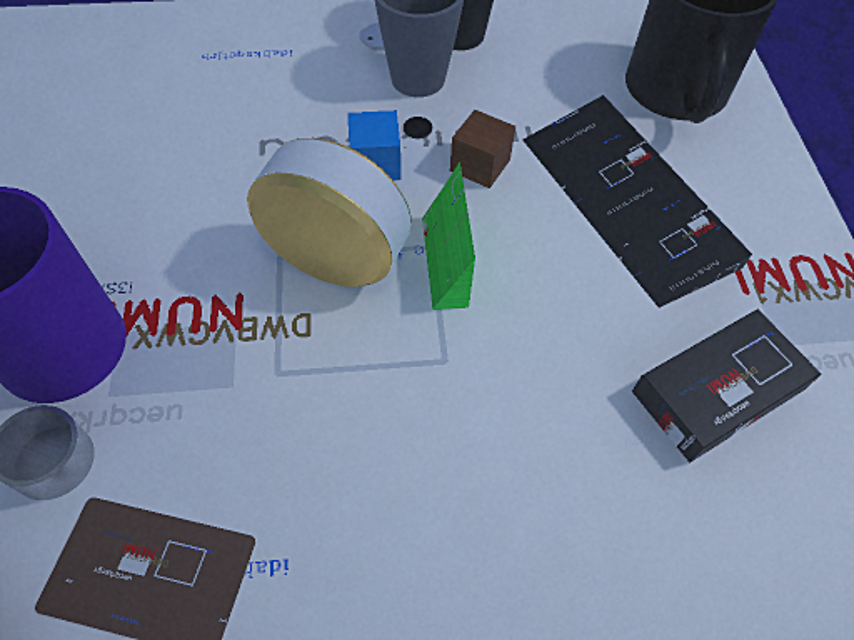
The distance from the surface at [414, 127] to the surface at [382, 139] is 2.1 in.
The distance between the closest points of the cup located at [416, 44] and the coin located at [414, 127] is 0.8 in.
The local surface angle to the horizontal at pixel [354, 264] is 90 degrees.
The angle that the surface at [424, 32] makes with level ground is 83 degrees.
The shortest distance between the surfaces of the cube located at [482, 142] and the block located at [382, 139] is 1.3 in.
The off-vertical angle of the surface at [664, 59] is 0 degrees.
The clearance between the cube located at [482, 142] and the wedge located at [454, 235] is 1.2 in.
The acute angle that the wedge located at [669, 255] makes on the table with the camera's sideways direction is 63 degrees.
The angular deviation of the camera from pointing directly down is 32 degrees.
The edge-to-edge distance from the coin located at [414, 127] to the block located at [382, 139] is 0.4 in.
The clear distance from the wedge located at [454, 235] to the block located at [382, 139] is 1.3 in.
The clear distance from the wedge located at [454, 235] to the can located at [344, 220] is 0.9 in.
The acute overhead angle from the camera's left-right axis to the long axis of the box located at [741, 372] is 31 degrees.
